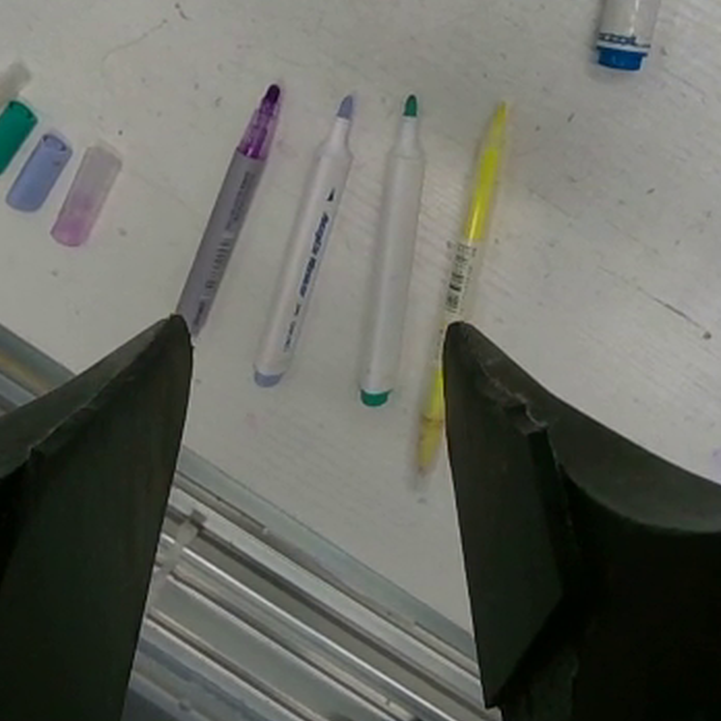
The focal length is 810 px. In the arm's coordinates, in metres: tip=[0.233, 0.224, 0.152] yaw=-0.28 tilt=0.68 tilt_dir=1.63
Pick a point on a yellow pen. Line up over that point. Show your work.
Yellow pen: pixel (469, 243)
Where the gripper would land: (438, 203)
Offset right in the picture ~ 0.013 m
Offset up in the picture ~ -0.012 m
Picture right, in the arm's axes = (cos(yaw), sin(yaw)) = (cos(-0.28), sin(-0.28)) = (0.961, -0.276)
Picture up, in the arm's axes = (-sin(yaw), cos(yaw)) = (0.276, 0.961)
Move = offset right * picture right + offset up * picture up = 0.013 * (0.961, -0.276) + (-0.012) * (0.276, 0.961) = (0.009, -0.015) m
New position = tip + move = (0.233, 0.224) + (0.009, -0.015) = (0.242, 0.209) m
Distance to move = sqrt(0.009**2 + (-0.015)**2) = 0.017 m
Already lined up (within 0.02 m)? 0.017 < 0.02, so yes
